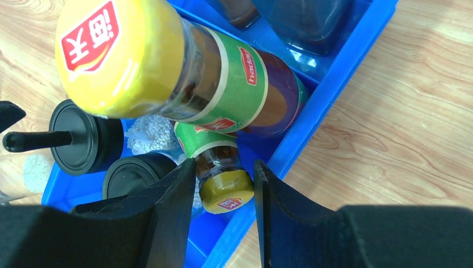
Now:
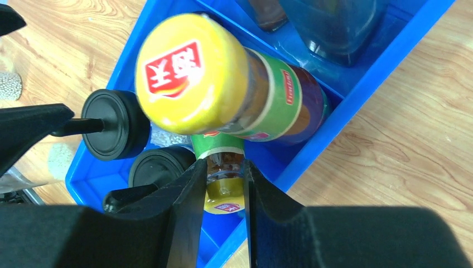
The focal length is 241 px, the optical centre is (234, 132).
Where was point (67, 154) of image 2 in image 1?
[43, 166]
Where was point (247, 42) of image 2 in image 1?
hidden
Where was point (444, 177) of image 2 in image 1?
[422, 164]
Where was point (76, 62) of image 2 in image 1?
[51, 70]
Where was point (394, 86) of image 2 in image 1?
[367, 75]
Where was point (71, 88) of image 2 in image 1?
[47, 97]
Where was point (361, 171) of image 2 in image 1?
[340, 164]
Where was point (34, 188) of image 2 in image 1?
[11, 202]
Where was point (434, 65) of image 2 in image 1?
[405, 51]
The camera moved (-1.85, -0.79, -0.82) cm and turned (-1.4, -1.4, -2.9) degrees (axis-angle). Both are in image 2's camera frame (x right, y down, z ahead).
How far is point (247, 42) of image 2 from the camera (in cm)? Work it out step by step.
Same point in image 1: hidden, so can't triangulate
Estimated depth ≈ 23.9 cm
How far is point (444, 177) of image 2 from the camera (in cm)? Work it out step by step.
Same point in image 1: (422, 164)
Lens distortion: small
Without the rotation = (422, 164) rotated by (1.4, 1.4, 2.9) degrees = (429, 168)
Disparity in x = 429 − 444 = -15 px
Pixels from centre = 429 − 234 = 195 px
Depth = (focal length × move right − pixels from centre × move ahead) / disparity = (241 × (-1.85) − 195 × (-0.82)) / (-15) = (-445.85 − (-159.9)) / (-15) = -285.95 / (-15) = 19.1 cm
